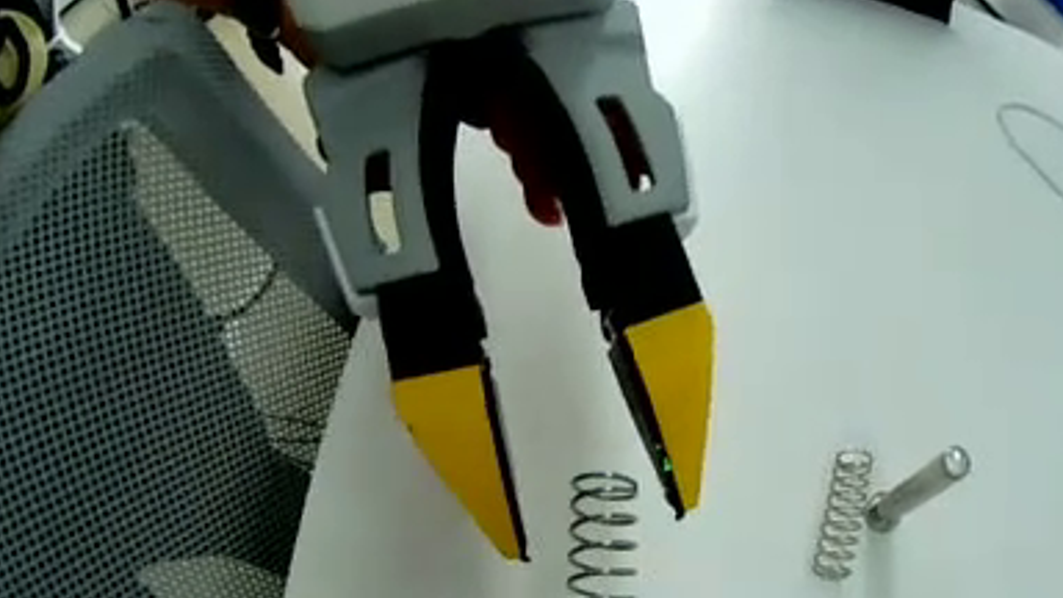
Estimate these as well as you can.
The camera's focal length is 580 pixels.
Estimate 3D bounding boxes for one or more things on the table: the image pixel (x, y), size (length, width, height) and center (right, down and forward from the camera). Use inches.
- metal bolt: [884, 510], [0.5, 0.5, 2.3], [5.3, 2.6, 6.6] in

